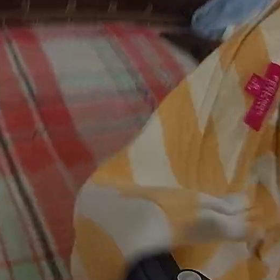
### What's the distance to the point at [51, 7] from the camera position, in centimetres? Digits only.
44.6

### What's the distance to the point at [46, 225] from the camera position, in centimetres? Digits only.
24.5

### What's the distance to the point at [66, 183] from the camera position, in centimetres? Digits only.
27.9

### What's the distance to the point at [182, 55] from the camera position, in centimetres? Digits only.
50.4

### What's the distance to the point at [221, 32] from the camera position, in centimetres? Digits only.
53.4

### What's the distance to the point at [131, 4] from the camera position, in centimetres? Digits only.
51.5

